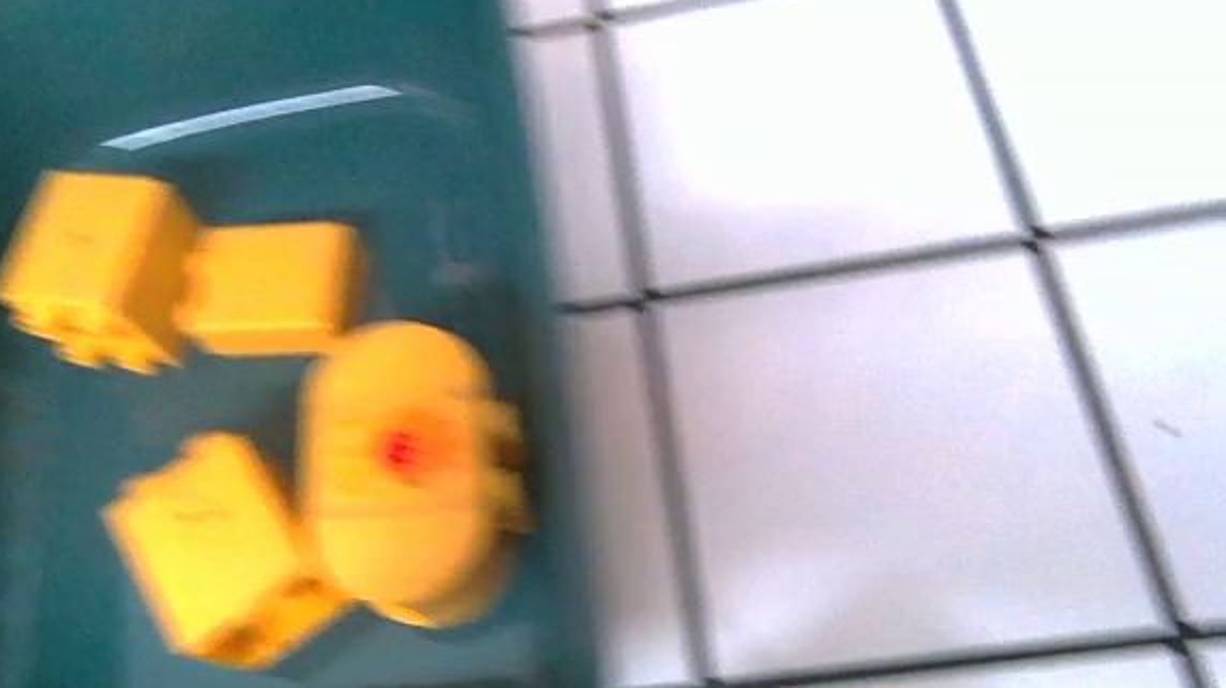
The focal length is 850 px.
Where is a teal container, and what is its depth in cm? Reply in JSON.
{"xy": [294, 71], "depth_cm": 24.2}
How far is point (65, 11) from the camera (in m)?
0.219
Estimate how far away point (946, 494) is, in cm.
19.3
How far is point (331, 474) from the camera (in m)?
0.179
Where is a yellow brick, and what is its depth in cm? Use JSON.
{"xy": [91, 277], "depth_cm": 20.6}
